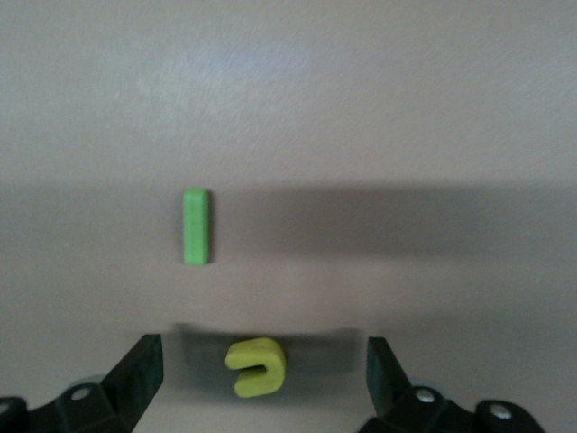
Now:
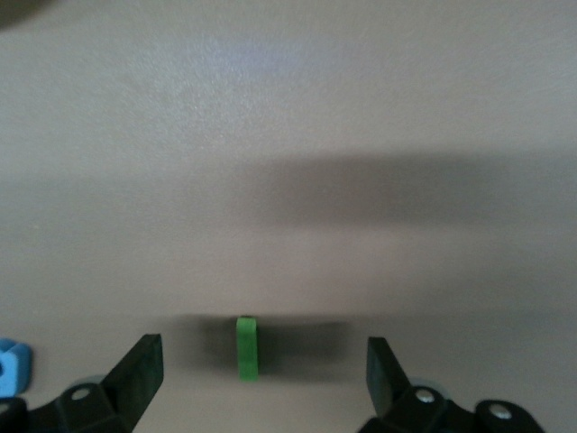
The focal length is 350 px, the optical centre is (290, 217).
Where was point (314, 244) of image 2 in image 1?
[275, 103]
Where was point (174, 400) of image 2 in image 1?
[112, 294]
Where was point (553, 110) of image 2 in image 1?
out of view
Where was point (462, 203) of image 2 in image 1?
[441, 59]
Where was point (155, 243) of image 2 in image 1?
[99, 99]
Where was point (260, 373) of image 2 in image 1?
[209, 260]
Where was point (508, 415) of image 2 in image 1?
on the gripper
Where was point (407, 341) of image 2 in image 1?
[375, 224]
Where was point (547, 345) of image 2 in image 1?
[529, 233]
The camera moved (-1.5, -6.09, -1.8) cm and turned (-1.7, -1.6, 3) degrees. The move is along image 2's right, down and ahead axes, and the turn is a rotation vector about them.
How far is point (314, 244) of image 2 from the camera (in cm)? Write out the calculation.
Same point in image 1: (275, 103)
Lens distortion: small
Without the rotation = (275, 103) rotated by (1.7, 1.6, -3) degrees = (278, 92)
Shift in y = 92 - 244 = -152 px
Pixels from centre = 92 - 217 = -125 px
Depth = (focal length × move down - pixels from centre × move ahead) / shift = (350 × (-6.09) - (-125) × (-1.8)) / (-152) = (-2131.5 - 225) / (-152) = -2356.5 / (-152) = 15.5 cm
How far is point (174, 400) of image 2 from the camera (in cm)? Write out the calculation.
Same point in image 1: (112, 294)
Lens distortion: small
Without the rotation = (112, 294) rotated by (1.7, 1.6, -3) degrees = (129, 291)
Shift in y = 291 - 400 = -109 px
Pixels from centre = 291 - 217 = 74 px
Depth = (focal length × move down - pixels from centre × move ahead) / shift = (350 × (-6.09) - 74 × (-1.8)) / (-109) = (-2131.5 - (-133.2)) / (-109) = -1998.3 / (-109) = 18.3 cm
